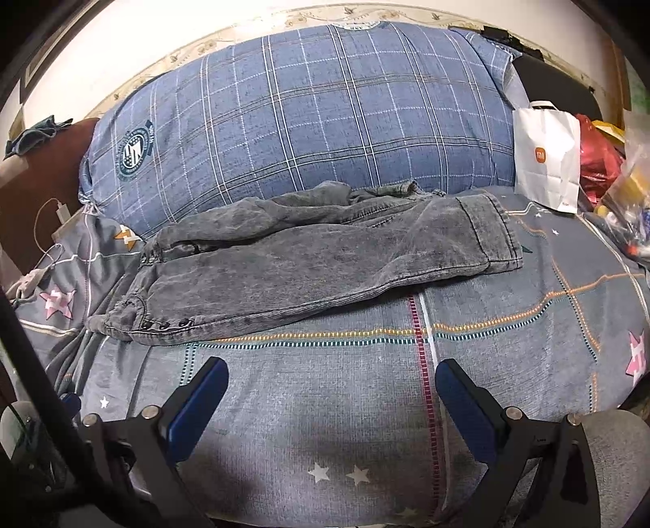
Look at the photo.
- I need the actual distance from the surface at (501, 301) to the surface at (284, 79), not the on-screen one. No need to be exact.
- 55cm.
- distance from camera to the pants at pixel (309, 264)? No need to be exact.
- 30cm.
- I'd like to know the distance between the surface at (162, 220) and the surface at (379, 185). No need to be exact.
- 51cm.
